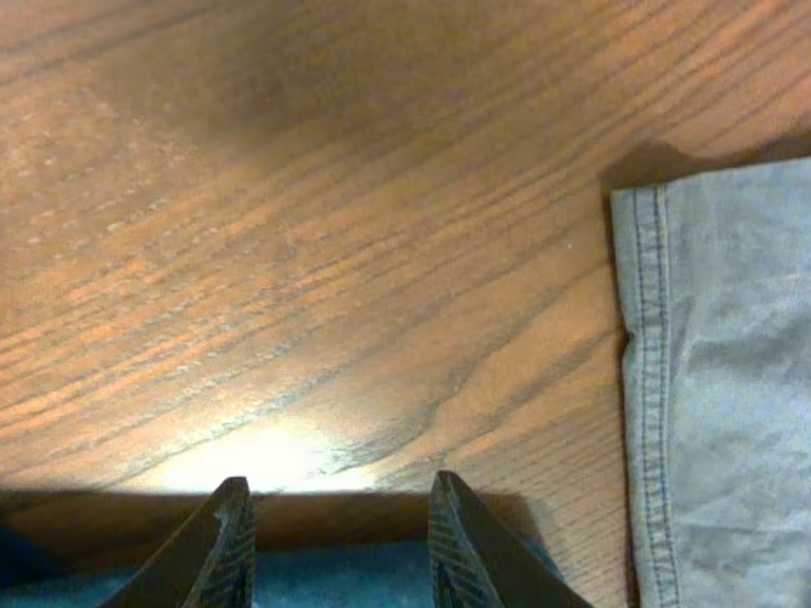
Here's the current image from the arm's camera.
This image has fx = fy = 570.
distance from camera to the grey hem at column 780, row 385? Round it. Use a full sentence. From the viewpoint of this photo, the grey hem at column 780, row 385 is 22 cm away.
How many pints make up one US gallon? There are eight pints in one US gallon.
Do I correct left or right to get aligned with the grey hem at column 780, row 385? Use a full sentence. Relative to the end effector, the grey hem at column 780, row 385 falls on the right.
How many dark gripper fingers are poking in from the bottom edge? There are two gripper fingers.
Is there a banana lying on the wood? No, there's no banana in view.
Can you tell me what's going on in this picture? A gripper with two dark, ridged fingers is over a wooden surface, with a grey stitched cloth on the right and some blue material along the bottom edge.
